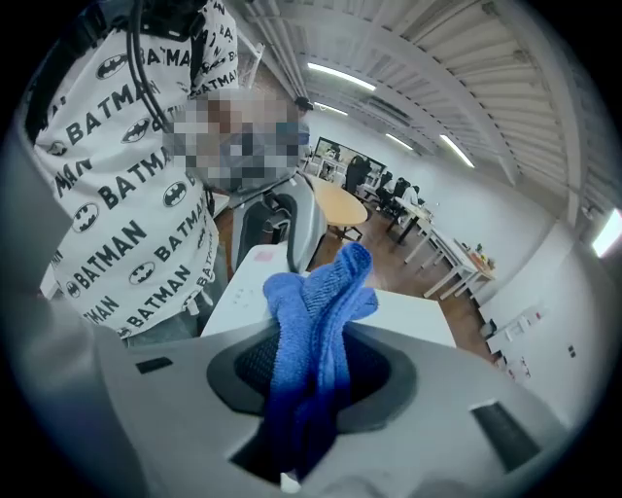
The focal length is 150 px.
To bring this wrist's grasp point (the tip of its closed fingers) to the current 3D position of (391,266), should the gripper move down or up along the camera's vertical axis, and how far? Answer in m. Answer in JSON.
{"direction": "down", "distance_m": 0.240}

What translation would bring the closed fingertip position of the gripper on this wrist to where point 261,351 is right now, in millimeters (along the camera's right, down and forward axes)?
(-16, -5, -50)

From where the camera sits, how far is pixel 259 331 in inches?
2.50

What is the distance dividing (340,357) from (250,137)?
7.47 inches

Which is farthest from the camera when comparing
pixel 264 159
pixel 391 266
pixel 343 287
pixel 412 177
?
pixel 412 177

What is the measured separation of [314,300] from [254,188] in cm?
14.6

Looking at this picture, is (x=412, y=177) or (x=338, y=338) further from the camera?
(x=412, y=177)

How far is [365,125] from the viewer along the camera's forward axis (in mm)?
4076

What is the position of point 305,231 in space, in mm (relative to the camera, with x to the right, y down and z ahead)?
(-6, -15, 133)

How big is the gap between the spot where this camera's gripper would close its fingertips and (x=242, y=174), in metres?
0.156

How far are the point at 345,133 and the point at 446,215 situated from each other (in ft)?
13.867

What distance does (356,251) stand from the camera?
77 mm

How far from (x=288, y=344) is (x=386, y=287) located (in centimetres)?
191.5

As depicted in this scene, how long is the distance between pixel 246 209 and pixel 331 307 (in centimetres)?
14.9

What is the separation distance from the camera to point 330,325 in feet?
0.219

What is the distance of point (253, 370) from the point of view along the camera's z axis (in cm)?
5.1

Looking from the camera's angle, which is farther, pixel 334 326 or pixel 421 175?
pixel 421 175

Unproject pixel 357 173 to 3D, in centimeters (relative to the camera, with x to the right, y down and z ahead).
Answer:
(71.8, -118.2, 215.6)

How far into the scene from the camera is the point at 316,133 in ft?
14.580

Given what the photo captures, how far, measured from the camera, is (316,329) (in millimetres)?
68

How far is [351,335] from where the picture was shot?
65 mm

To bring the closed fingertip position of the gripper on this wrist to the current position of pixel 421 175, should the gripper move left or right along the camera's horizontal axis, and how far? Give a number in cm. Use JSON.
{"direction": "right", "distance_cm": 379.3}

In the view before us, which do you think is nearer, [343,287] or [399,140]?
[343,287]

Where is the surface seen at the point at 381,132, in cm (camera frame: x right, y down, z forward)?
(244.3, -405.2, 411.3)

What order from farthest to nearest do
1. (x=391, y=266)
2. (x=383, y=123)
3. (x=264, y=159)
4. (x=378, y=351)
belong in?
(x=383, y=123) → (x=391, y=266) → (x=264, y=159) → (x=378, y=351)

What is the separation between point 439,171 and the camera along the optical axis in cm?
339.3

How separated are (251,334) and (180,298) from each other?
0.300 m
